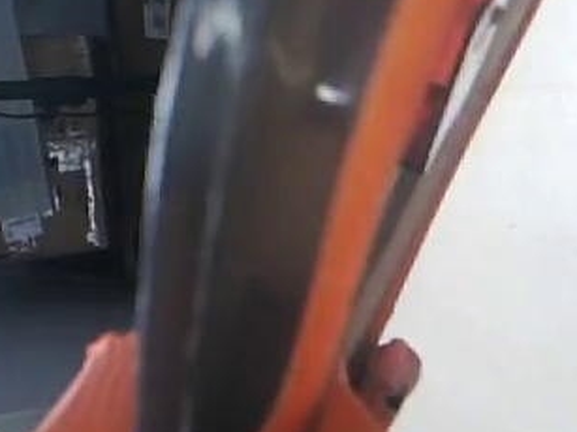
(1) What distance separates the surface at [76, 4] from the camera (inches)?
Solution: 80.3 in.
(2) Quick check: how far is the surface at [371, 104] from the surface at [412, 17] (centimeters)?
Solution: 0.7 cm.
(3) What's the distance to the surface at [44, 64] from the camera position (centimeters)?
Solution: 184.1 cm.
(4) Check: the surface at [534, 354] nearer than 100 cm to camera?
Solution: Yes.
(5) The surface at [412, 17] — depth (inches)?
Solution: 2.6 in.
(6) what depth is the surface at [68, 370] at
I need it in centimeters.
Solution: 165.8 cm.
